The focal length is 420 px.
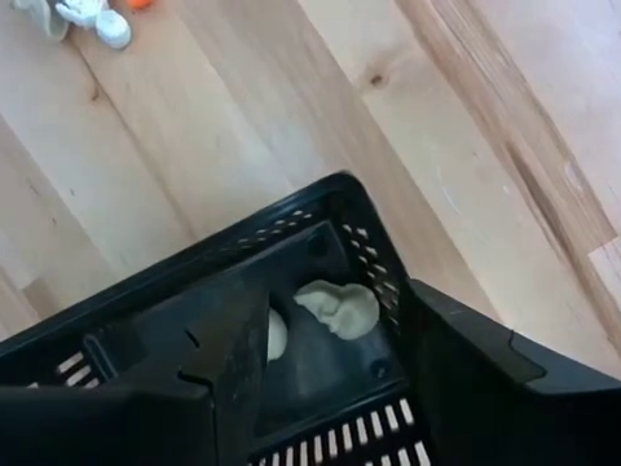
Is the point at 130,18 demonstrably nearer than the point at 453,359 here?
No

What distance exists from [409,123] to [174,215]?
0.357ft

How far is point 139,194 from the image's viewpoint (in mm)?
187

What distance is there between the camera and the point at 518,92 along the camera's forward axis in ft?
0.555

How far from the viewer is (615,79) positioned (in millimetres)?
166

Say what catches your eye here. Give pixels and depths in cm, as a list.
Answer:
- black tray (192,260): 13.1 cm
- pale trinket (339,311): 17.0 cm

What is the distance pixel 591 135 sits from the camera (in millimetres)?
169

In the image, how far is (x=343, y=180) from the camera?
12.4 cm

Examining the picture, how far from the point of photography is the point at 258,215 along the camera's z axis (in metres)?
0.127

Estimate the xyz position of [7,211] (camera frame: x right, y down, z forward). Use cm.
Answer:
(-14.2, -1.0, 19.3)

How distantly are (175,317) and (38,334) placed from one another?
0.060m

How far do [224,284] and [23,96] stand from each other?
0.123 metres

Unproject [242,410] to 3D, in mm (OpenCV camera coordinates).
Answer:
(-12, 32, 76)

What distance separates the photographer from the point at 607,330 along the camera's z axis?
0.587 feet

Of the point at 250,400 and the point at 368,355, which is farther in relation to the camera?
the point at 368,355

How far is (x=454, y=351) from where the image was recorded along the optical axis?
3.08 inches

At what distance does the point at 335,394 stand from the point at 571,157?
14.0 cm
